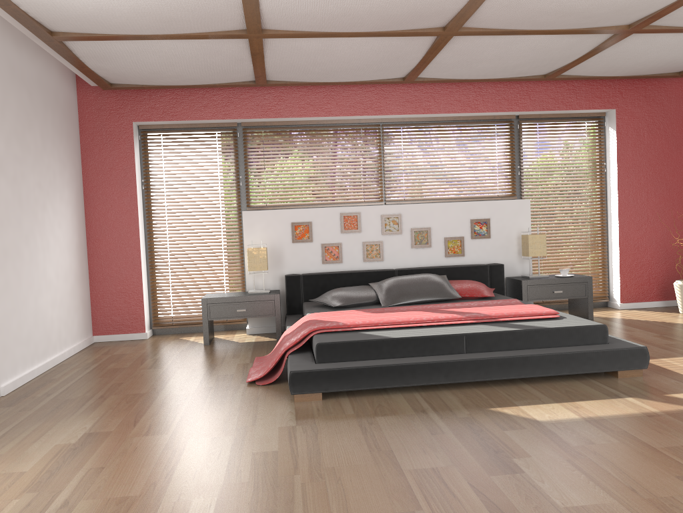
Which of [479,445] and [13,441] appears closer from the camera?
[479,445]

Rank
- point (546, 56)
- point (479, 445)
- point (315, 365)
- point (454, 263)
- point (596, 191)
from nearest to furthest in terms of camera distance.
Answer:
point (479, 445) < point (315, 365) < point (546, 56) < point (454, 263) < point (596, 191)

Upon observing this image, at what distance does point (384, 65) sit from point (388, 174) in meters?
1.45

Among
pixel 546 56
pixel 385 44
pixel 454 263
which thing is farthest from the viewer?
pixel 454 263

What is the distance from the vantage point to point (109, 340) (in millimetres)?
5727

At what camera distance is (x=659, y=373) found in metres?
3.68

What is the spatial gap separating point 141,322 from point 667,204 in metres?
5.57

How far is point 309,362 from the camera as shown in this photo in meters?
3.58

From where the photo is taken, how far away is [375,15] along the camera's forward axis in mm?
3758

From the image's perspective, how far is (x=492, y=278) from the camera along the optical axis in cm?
582

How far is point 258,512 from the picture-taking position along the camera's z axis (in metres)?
2.09

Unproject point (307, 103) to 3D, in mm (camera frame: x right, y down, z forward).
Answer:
(-340, -1506, 5847)

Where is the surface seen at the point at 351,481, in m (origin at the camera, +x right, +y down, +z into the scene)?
(0.04, 0.88, 2.31)

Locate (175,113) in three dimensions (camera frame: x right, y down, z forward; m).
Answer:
(-1.60, -1.38, 5.72)

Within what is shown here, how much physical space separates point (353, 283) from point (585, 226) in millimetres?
2688

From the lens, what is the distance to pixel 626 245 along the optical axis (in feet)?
20.5

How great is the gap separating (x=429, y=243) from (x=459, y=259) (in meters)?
0.35

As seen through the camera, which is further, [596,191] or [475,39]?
[596,191]

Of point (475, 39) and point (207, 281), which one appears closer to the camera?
point (475, 39)

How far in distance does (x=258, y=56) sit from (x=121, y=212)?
2156 millimetres

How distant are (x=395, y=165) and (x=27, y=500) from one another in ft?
15.3

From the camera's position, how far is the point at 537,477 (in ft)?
7.45

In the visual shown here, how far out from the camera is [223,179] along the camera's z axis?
19.6 feet
